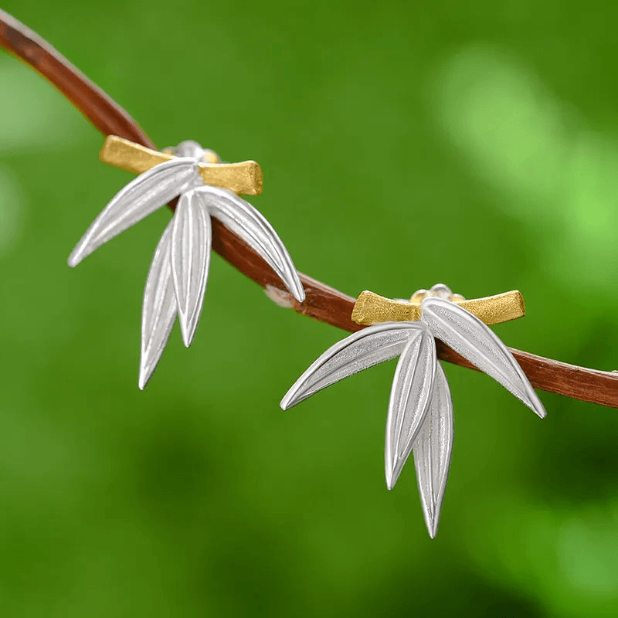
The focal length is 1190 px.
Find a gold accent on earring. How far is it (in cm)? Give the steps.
Location: (411, 310)
Edges: (352, 310), (524, 307)
Apparent span = √((524 - 352)² + (310 - 307)²) = 172 px
Physical span ≈ 1.4 cm
Distance from the camera = focal length × physical span / apparent span = 1190 × 1.4 / 172 = 9.7 cm
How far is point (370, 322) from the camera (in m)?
0.093
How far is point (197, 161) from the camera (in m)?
0.097
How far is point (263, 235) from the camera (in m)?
0.093
